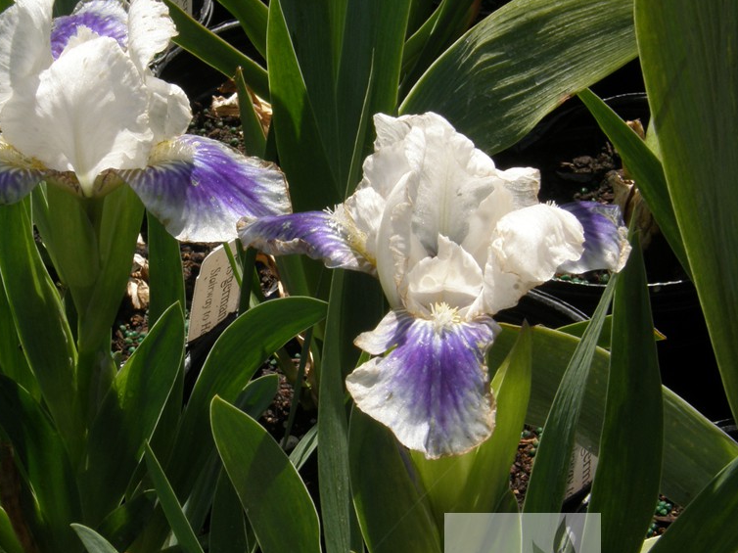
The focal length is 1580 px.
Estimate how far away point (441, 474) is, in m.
0.276
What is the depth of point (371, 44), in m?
0.366
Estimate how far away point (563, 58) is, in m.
0.388
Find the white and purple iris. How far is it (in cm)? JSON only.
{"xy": [80, 129], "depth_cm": 29.1}
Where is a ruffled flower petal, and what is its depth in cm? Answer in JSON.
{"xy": [206, 188], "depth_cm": 30.0}
